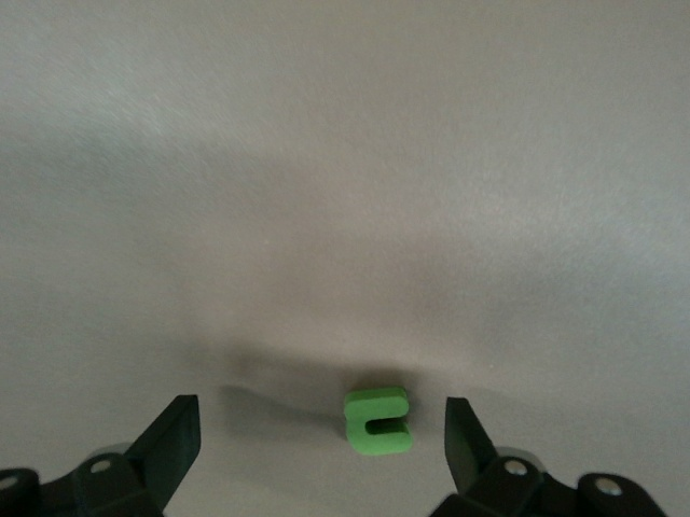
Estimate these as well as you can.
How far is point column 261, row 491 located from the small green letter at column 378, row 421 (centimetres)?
Straight line: 5.6 cm.

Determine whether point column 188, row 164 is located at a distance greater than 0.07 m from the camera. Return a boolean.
true

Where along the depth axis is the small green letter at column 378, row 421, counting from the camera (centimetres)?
Depth: 16.1 cm.

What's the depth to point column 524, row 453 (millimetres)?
164 mm.

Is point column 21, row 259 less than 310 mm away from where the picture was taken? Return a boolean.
true

